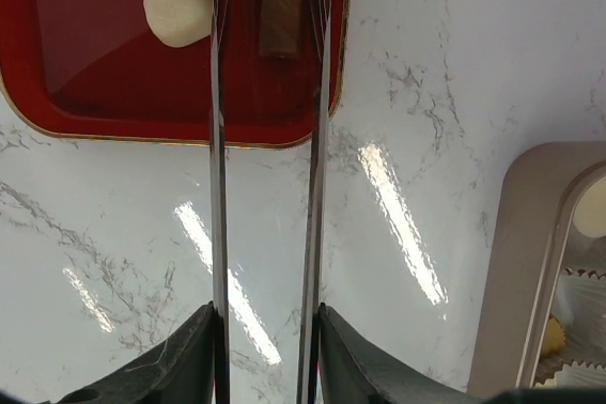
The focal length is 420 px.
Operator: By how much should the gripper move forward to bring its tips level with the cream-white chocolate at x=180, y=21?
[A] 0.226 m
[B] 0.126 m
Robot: [B]
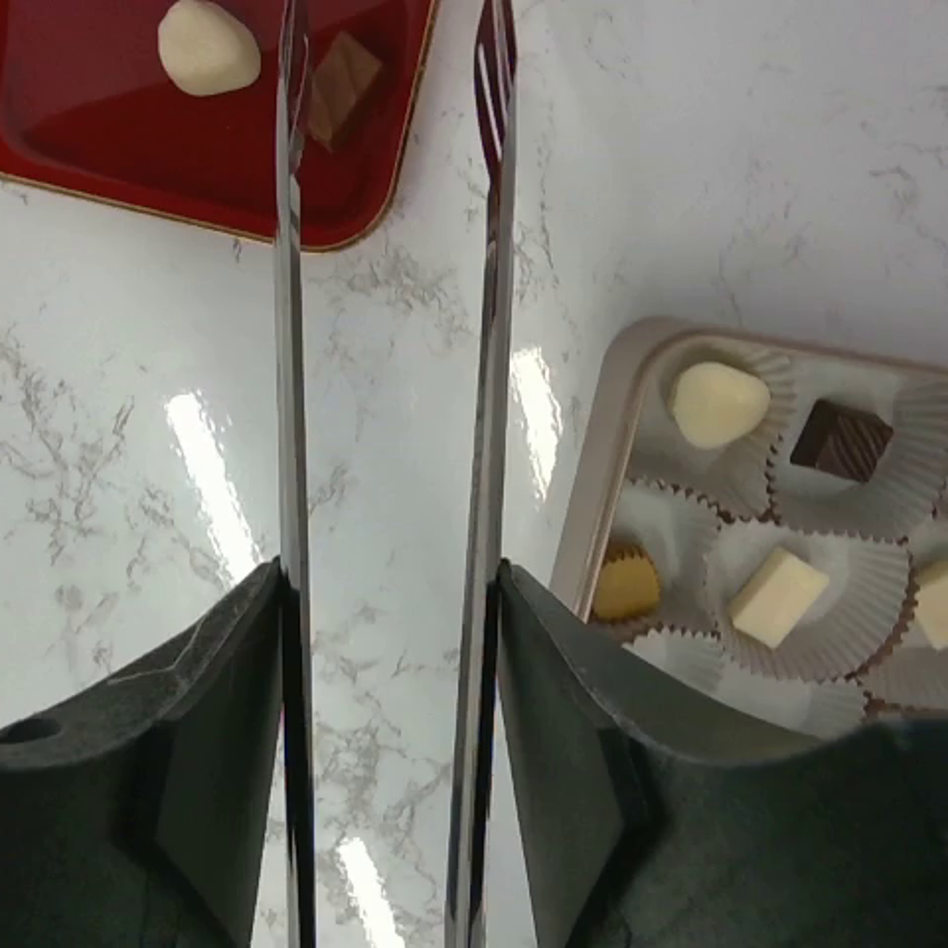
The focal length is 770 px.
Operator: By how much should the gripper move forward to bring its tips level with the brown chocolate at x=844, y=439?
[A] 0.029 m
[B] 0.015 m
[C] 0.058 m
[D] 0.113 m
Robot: [D]
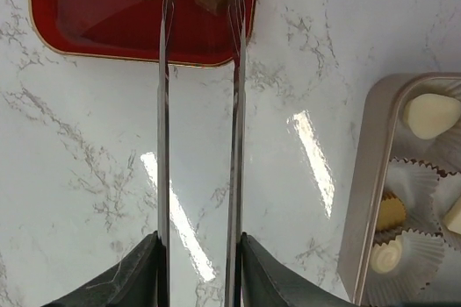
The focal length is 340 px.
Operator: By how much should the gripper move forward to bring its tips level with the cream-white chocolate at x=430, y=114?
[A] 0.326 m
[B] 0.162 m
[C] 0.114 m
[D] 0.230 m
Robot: [C]
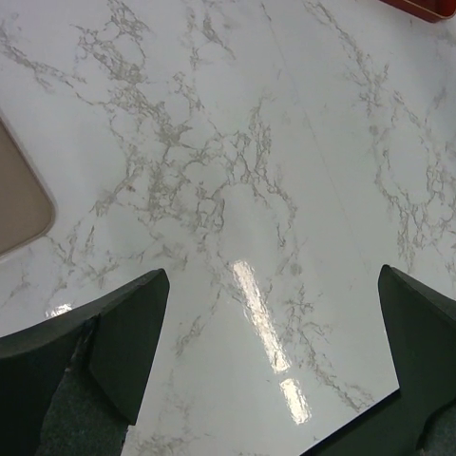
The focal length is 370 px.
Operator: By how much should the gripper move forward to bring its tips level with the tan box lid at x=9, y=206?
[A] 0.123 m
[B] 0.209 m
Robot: [A]
